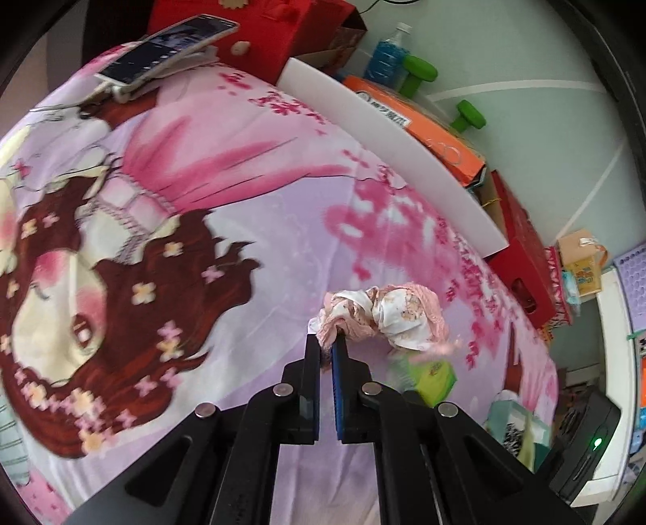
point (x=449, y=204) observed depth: 0.297 m
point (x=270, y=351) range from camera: 0.137 m
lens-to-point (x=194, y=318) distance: 0.122 m
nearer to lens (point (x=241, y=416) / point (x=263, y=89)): point (x=241, y=416)
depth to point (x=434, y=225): 0.271 m
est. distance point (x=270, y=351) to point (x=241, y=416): 0.069 m
